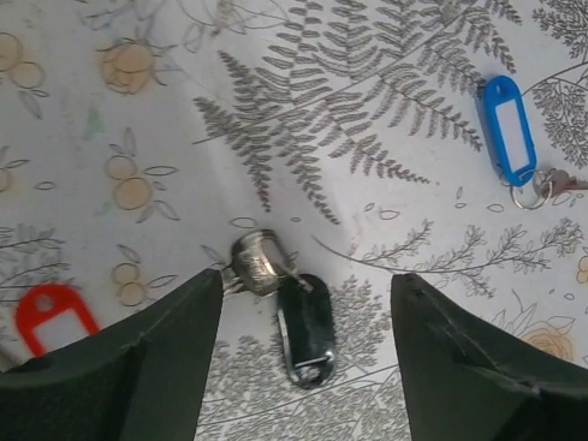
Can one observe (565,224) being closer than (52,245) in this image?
No

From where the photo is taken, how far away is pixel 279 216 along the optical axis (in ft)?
0.596

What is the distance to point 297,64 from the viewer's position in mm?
178

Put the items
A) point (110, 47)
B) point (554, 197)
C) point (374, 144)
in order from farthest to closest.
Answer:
point (554, 197) > point (374, 144) > point (110, 47)

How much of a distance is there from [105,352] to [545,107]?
8.01 inches

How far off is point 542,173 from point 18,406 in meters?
0.215

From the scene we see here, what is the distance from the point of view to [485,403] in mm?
69

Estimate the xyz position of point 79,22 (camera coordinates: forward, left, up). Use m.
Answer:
(0.160, 0.072, 0.067)

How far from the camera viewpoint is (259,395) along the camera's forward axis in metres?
0.187

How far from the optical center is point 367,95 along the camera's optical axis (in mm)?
185

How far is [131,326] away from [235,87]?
0.345ft

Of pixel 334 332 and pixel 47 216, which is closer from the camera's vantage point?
pixel 47 216

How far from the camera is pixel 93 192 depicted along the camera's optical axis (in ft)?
0.546

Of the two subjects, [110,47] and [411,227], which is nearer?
[110,47]

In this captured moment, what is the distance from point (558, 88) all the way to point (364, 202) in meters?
0.106

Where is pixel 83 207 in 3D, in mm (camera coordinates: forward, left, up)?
(166, 73, 5)

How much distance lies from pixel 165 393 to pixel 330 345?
0.103m

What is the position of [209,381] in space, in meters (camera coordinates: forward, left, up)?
(0.182, 0.032, -0.062)

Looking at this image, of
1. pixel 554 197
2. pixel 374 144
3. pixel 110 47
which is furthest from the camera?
pixel 554 197

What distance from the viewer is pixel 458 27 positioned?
0.627 ft

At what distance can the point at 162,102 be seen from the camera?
16.9cm

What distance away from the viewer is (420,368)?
0.112 m

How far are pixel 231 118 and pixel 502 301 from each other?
0.144 meters
